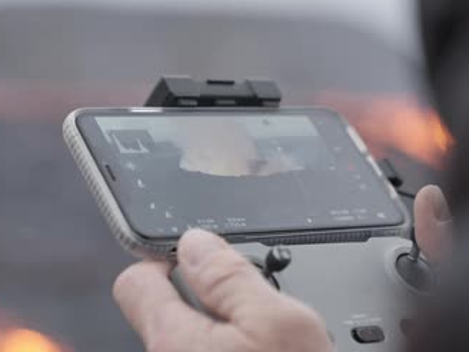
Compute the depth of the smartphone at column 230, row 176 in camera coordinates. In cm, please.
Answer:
About 62.7cm
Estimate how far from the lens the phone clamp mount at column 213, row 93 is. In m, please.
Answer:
About 0.660m
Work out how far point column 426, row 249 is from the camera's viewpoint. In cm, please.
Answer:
About 63.2cm
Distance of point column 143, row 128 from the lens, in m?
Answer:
About 0.628m
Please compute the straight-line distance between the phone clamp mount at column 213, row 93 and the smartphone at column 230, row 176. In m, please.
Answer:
About 0.052m
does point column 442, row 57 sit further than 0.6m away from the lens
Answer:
No
